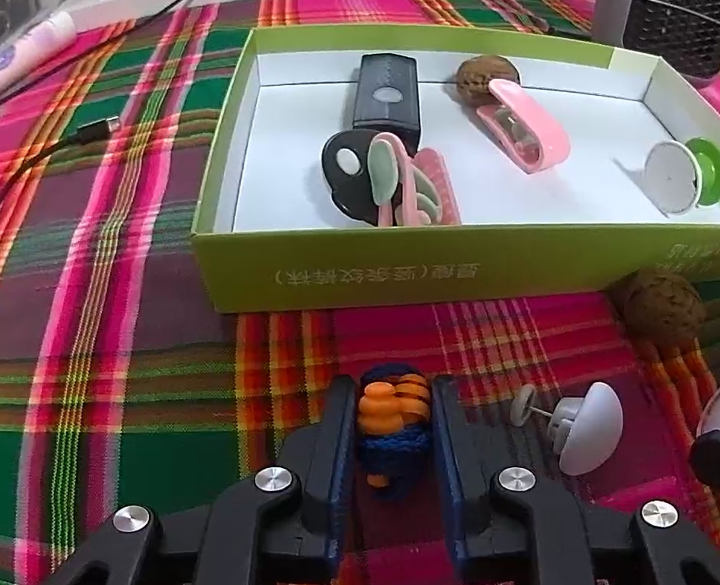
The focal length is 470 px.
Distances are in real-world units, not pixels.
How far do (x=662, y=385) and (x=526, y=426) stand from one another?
0.053m

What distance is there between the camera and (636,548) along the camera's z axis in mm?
60

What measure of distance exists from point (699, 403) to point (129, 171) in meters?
0.246

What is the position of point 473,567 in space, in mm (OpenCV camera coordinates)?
(18, 46, 66)

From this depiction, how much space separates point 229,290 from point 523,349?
0.298 ft

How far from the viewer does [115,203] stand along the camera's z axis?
178 mm

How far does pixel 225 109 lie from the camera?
0.154 metres

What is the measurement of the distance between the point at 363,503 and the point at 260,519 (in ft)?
0.157

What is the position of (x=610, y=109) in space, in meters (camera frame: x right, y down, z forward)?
(0.144, -0.106, 0.228)

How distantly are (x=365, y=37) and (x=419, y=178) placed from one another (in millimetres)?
109

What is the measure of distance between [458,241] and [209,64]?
212 millimetres

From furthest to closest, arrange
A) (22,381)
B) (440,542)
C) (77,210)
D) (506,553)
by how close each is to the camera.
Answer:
(77,210) > (22,381) > (440,542) > (506,553)

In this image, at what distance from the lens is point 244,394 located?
12.9cm

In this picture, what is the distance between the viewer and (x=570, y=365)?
0.135 metres

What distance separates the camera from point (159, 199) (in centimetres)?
17.8

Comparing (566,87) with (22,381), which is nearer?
(22,381)

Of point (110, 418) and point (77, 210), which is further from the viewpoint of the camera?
point (77, 210)

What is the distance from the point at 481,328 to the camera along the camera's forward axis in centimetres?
14.3

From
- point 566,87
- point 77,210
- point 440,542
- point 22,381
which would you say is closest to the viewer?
point 440,542

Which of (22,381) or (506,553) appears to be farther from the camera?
(22,381)

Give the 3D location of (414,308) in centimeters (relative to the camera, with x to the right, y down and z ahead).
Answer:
(1.7, 0.5, 14.7)

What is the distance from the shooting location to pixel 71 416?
122mm

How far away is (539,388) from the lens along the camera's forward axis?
0.428 feet
